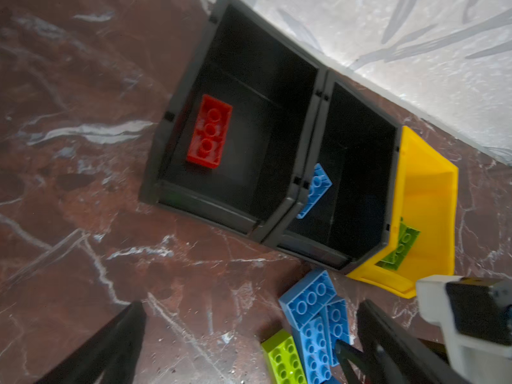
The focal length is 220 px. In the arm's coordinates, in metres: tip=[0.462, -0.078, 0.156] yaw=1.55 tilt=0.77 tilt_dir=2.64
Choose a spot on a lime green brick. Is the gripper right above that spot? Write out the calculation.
Lime green brick: at (281, 356)
Spot straight below the gripper: (195, 269)
Offset right in the image ≈ 0.088 m
Offset up in the image ≈ -0.082 m
Image right, in the arm's axes = (cos(yaw), sin(yaw)) = (cos(1.55), sin(1.55)) = (0.021, 1.000)
Image up, in the arm's axes = (-sin(yaw), cos(yaw)) = (-1.000, 0.021)
Move = offset right · image right + offset up · image up = 0.088 · (0.021, 1.000) + (-0.082) · (-1.000, 0.021) = (0.084, 0.086) m
New position = tip + move = (0.462, -0.078) + (0.084, 0.086) = (0.546, 0.008) m
Length of the move = √(0.084² + 0.086²) = 0.120 m
Lined up (within 0.02 m)? 0.120 ≥ 0.02, so no
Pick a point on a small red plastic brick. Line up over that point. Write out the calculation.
Small red plastic brick: at (204, 152)
Spot straight below the gripper: (195, 269)
Offset right in the image ≈ -0.001 m
Offset up in the image ≈ 0.108 m
Image right, in the arm's axes = (cos(yaw), sin(yaw)) = (cos(1.55), sin(1.55)) = (0.021, 1.000)
Image up, in the arm's axes = (-sin(yaw), cos(yaw)) = (-1.000, 0.021)
Move = offset right · image right + offset up · image up = -0.001 · (0.021, 1.000) + 0.108 · (-1.000, 0.021) = (-0.108, 0.001) m
New position = tip + move = (0.462, -0.078) + (-0.108, 0.001) = (0.354, -0.077) m
Length of the move = √((-0.108)² + 0.001²) = 0.108 m
Lined up to begin with (within 0.02 m)? 0.108 ≥ 0.02, so no
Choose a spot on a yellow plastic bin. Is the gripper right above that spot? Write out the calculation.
Yellow plastic bin: at (426, 175)
Spot straight below the gripper: (195, 269)
Offset right in the image ≈ 0.311 m
Offset up in the image ≈ 0.112 m
Image right, in the arm's axes = (cos(yaw), sin(yaw)) = (cos(1.55), sin(1.55)) = (0.021, 1.000)
Image up, in the arm's axes = (-sin(yaw), cos(yaw)) = (-1.000, 0.021)
Move = offset right · image right + offset up · image up = 0.311 · (0.021, 1.000) + 0.112 · (-1.000, 0.021) = (-0.105, 0.313) m
New position = tip + move = (0.462, -0.078) + (-0.105, 0.313) = (0.357, 0.235) m
Length of the move = √((-0.105)² + 0.313²) = 0.330 m
Lined up (within 0.02 m)? 0.330 ≥ 0.02, so no
